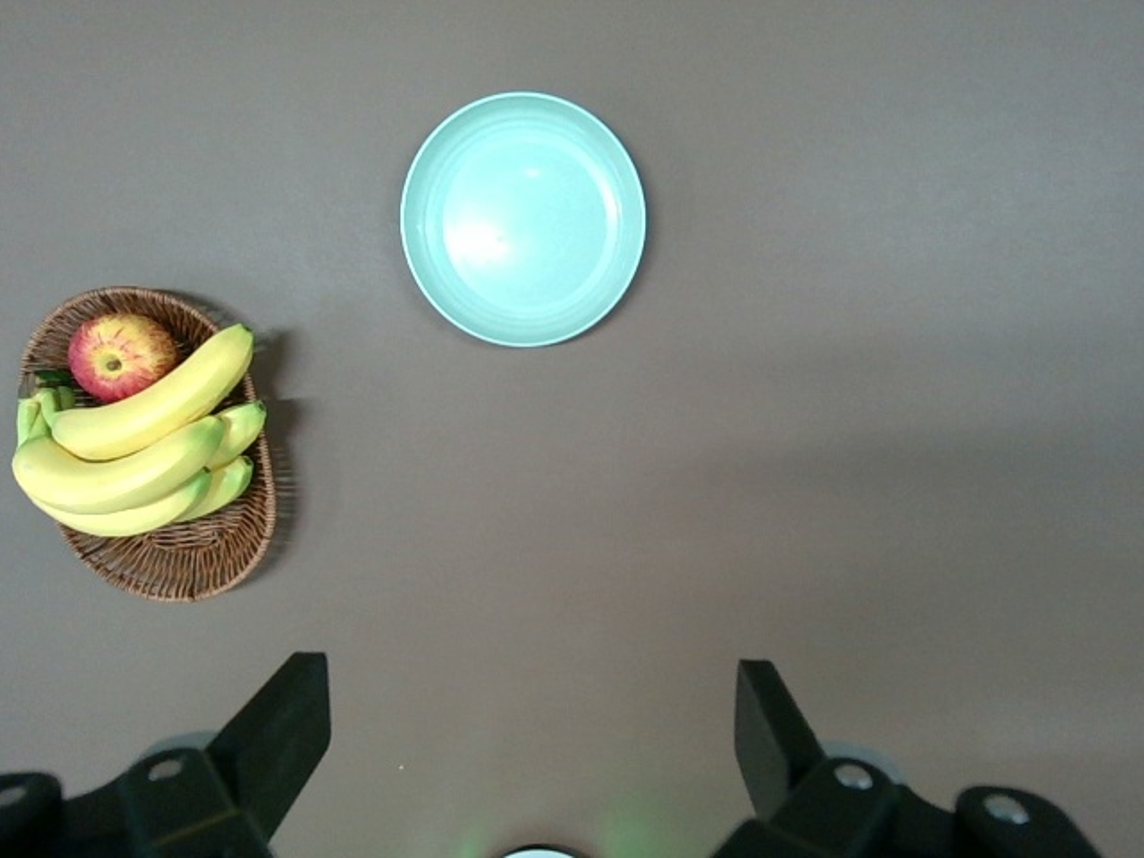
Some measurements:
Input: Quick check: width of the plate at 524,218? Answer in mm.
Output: 199 millimetres
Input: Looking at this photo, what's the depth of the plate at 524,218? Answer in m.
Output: 0.577 metres
